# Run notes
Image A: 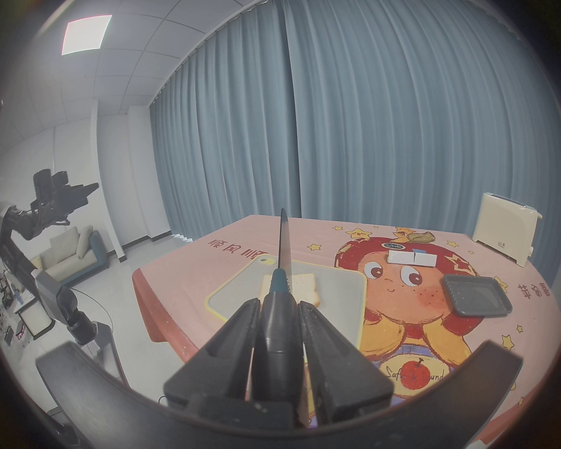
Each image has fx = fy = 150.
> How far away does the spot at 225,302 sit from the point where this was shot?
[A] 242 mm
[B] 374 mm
A
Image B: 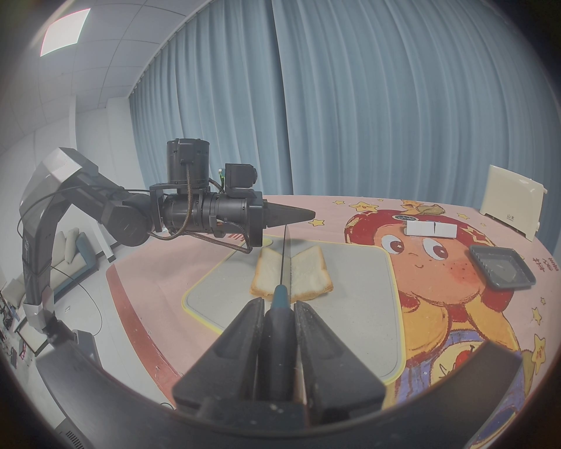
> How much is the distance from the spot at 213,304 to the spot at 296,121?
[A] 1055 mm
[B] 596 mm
A
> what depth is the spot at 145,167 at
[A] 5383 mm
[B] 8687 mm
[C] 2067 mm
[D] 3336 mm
C
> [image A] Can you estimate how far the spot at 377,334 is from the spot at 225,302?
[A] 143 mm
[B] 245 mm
B
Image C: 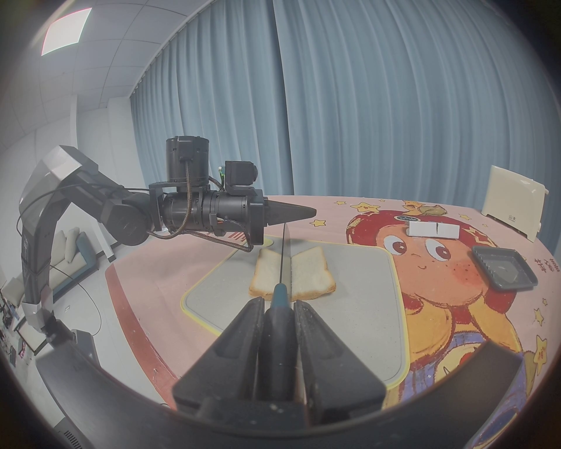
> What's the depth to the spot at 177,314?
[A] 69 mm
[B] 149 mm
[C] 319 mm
B
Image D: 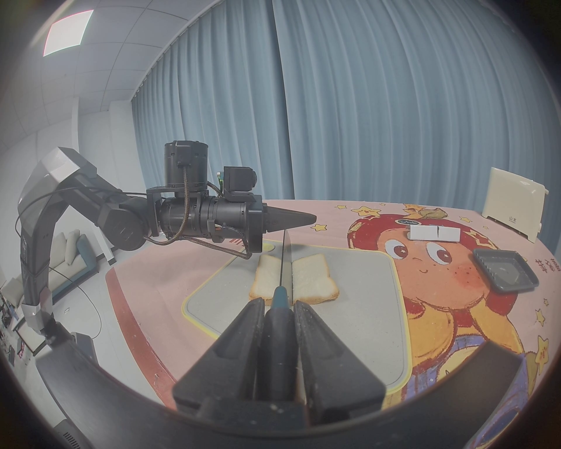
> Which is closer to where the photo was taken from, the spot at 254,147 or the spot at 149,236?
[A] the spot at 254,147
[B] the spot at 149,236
B
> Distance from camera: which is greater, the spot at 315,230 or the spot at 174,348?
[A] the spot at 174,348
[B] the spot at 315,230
B
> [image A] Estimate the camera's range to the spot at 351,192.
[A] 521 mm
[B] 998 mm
B
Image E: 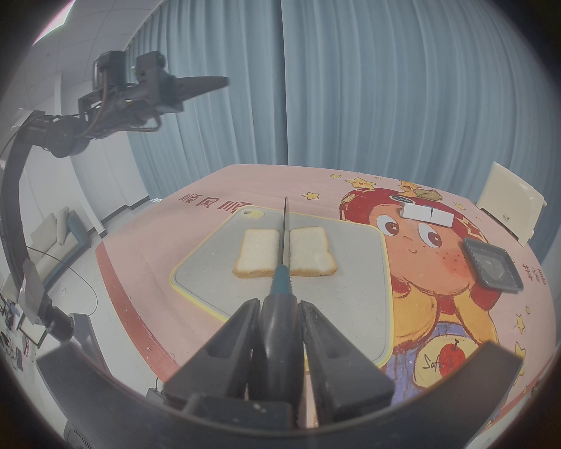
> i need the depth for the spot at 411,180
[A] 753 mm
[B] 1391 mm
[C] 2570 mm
A
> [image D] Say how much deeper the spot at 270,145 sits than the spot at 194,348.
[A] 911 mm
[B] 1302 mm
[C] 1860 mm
A
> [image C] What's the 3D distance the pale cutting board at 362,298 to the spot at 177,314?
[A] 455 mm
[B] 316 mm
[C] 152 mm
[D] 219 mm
D
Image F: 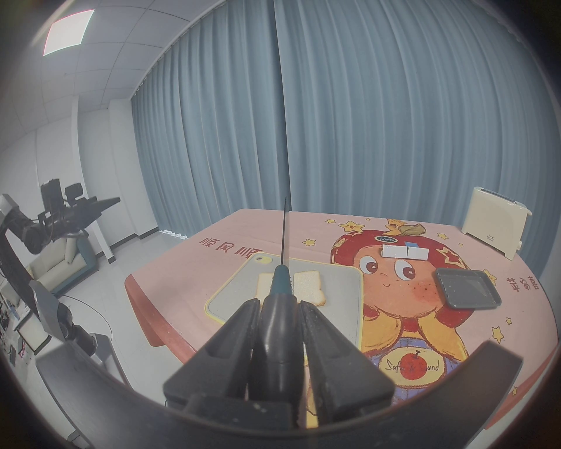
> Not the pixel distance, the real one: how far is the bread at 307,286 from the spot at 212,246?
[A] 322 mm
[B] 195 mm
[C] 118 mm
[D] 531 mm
A
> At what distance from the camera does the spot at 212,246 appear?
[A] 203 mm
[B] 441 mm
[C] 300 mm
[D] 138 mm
B
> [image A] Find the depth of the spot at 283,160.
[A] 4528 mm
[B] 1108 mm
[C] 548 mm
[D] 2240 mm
B
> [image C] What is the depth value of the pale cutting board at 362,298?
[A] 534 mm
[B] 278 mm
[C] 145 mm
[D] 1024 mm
C
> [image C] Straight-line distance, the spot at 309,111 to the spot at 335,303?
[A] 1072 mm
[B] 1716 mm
A
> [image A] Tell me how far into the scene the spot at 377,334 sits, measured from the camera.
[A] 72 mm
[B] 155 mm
B
